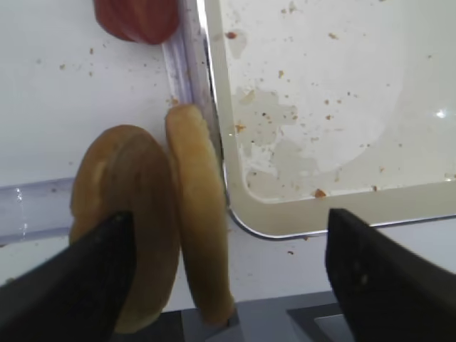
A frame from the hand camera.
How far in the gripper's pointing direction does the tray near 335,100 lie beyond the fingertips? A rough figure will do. about 9 cm
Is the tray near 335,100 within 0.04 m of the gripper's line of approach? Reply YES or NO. NO
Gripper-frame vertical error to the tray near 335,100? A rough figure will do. up: 3 cm
